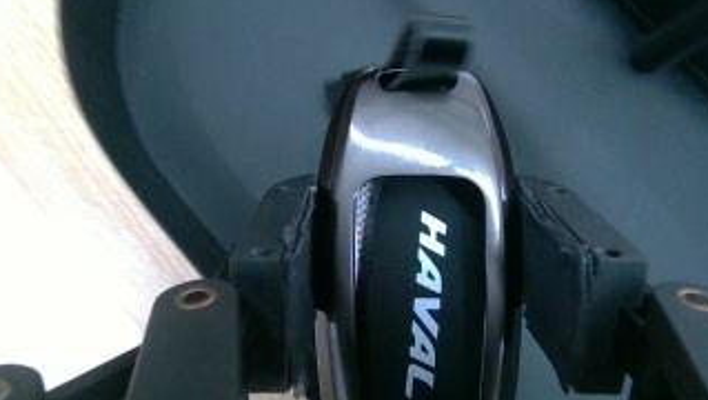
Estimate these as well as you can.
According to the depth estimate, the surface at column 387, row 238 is 3.5 inches from the camera.
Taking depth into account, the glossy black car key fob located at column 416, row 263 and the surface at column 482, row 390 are 1.0 inches apart.
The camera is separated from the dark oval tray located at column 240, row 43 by 6.2 inches.
